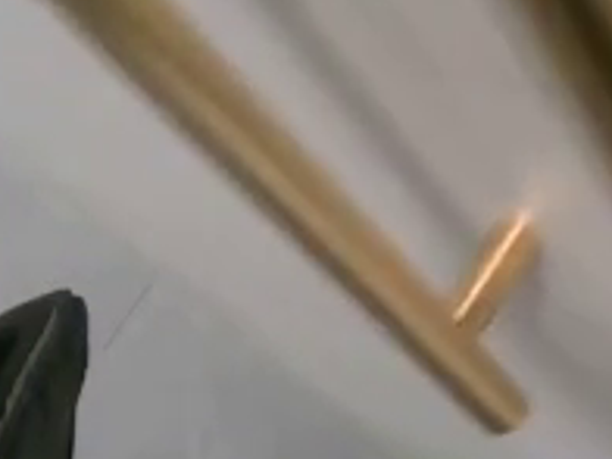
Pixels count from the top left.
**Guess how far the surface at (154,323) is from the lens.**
0.592 metres

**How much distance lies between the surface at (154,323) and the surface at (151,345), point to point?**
0.013 metres

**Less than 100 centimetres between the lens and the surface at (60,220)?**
yes

